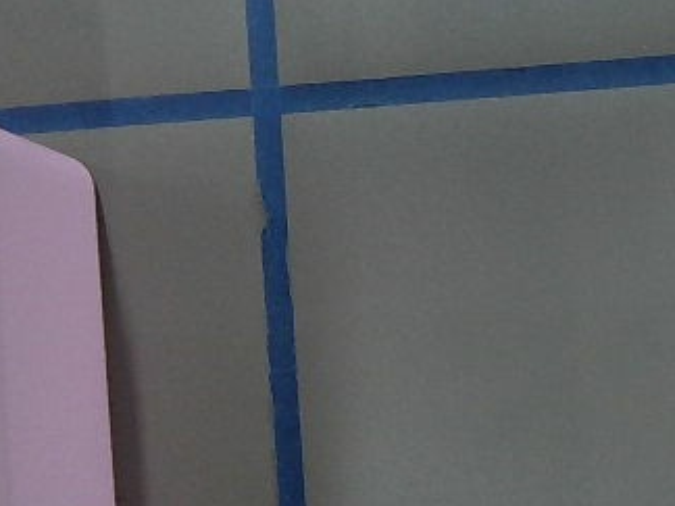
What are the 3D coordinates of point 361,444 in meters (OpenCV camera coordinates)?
(0.009, 0.069, 0.350)

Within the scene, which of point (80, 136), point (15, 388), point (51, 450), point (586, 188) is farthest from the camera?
point (80, 136)

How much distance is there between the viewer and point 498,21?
0.339 m

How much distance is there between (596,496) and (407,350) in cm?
8.5

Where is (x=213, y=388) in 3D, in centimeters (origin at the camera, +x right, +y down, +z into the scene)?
(-4.4, 4.9, 35.6)

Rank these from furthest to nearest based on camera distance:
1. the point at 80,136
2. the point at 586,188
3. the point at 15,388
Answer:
the point at 80,136 > the point at 586,188 > the point at 15,388

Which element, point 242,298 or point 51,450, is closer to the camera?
point 51,450

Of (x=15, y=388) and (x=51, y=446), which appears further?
(x=51, y=446)

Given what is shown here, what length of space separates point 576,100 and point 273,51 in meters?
0.110

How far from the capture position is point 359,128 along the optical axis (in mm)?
347

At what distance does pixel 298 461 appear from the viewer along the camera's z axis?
13.89 inches

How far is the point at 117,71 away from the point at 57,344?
107 mm

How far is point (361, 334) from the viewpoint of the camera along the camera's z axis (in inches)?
13.72

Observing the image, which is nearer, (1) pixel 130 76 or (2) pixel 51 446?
(2) pixel 51 446

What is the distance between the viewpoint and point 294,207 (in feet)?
1.150

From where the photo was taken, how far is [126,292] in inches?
14.15

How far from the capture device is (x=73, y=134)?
361mm

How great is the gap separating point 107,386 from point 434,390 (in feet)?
0.388

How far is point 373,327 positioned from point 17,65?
0.161 metres

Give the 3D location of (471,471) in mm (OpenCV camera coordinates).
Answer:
(48, 78, 345)

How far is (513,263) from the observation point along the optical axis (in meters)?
0.341

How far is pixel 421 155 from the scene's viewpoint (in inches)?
13.54

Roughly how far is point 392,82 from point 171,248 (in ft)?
0.329
